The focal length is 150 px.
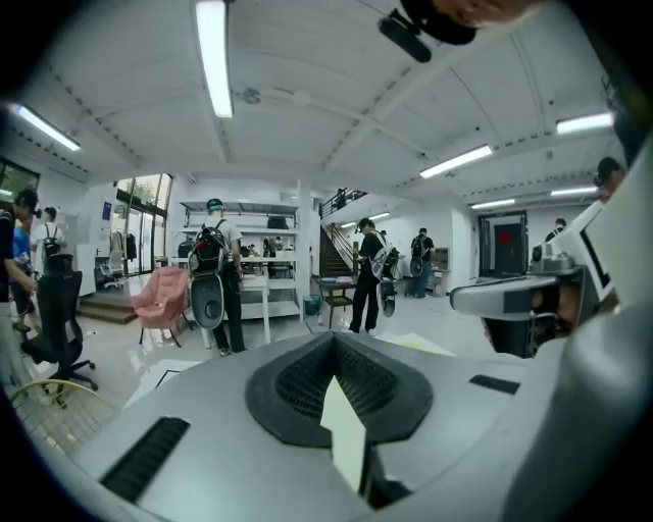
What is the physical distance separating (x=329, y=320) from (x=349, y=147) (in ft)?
8.88

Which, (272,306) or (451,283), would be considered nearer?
(272,306)

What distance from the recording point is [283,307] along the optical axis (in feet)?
8.23

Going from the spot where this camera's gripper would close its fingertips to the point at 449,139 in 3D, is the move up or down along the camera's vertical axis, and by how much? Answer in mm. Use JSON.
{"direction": "up", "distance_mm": 1850}

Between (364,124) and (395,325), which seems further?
(395,325)

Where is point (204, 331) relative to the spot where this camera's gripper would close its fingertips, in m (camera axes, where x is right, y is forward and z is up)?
(-1.438, 1.253, -0.784)

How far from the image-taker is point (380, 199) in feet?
14.91

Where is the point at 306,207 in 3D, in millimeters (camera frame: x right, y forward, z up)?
(-438, 2740, 945)

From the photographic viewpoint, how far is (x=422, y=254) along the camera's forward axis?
342.4cm

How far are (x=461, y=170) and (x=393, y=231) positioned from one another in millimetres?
2998

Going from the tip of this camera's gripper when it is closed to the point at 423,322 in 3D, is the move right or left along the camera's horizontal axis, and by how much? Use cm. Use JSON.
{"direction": "right", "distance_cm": 153.9}

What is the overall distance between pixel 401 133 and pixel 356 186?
156.5cm

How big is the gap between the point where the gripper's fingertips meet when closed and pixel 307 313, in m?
2.73

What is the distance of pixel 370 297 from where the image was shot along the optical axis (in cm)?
188.2

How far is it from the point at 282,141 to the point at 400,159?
209.2 cm

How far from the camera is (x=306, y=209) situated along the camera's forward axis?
8.978 ft

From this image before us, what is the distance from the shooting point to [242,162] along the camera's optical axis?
7.556 feet

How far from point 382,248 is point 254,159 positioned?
270.3 centimetres

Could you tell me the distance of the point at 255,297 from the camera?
291.7 cm

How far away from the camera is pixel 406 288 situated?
392.3cm

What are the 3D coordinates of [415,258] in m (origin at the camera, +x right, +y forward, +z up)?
(2.148, 3.584, 0.001)

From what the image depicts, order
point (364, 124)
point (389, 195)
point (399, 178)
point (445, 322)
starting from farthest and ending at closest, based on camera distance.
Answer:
point (389, 195) → point (399, 178) → point (445, 322) → point (364, 124)

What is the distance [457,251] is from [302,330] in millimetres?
4349

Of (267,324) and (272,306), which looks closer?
(267,324)

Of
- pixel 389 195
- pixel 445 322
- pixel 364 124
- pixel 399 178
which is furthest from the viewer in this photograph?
pixel 389 195

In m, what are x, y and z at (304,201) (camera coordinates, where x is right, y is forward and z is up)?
(-0.478, 2.730, 1.062)

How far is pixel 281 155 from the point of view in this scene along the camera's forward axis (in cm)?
241.4
